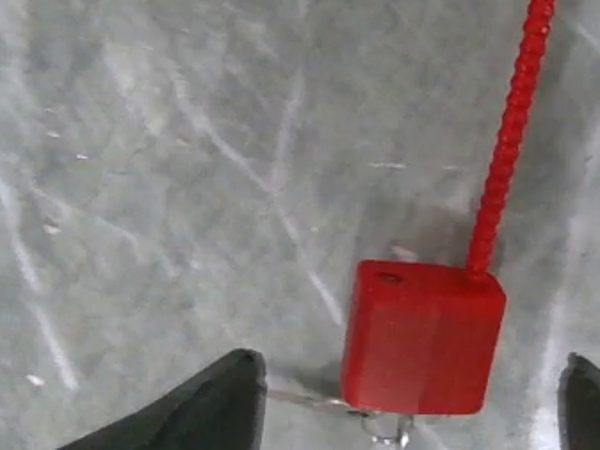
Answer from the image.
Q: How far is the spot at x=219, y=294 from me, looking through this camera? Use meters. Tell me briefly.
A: The camera sees the spot at x=219, y=294 at a depth of 0.201m.
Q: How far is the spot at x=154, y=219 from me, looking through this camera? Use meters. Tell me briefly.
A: The camera sees the spot at x=154, y=219 at a depth of 0.200m.
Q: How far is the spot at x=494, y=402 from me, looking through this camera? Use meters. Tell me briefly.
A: The camera sees the spot at x=494, y=402 at a depth of 0.190m.
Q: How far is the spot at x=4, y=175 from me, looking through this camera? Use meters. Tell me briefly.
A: The camera sees the spot at x=4, y=175 at a depth of 0.207m.
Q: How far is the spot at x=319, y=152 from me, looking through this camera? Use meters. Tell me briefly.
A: The camera sees the spot at x=319, y=152 at a depth of 0.183m.
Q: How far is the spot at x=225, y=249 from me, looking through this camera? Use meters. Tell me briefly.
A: The camera sees the spot at x=225, y=249 at a depth of 0.197m.
